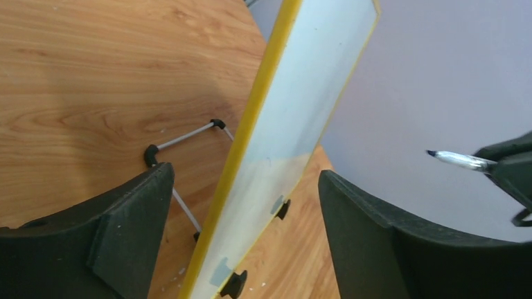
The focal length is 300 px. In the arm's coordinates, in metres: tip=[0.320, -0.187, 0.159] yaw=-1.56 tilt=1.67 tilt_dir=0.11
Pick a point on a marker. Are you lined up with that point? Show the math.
Marker: pixel (468, 162)
Spot straight below the gripper: (244, 173)
Gap right in the picture ≈ 0.136 m
Gap up in the picture ≈ 0.047 m
Picture right, in the arm's axes = (cos(yaw), sin(yaw)) = (cos(-1.56), sin(-1.56)) = (0.011, -1.000)
Picture up, in the arm's axes = (-sin(yaw), cos(yaw)) = (1.000, 0.011)
Move = gap right × picture right + gap up × picture up = 0.136 × (0.011, -1.000) + 0.047 × (1.000, 0.011) = (0.048, -0.135) m
New position = tip + move = (0.320, -0.187) + (0.048, -0.135) = (0.368, -0.322) m
Length of the move = √(0.048² + (-0.135)²) = 0.143 m
Lined up (within 0.02 m)? 0.143 ≥ 0.02, so no
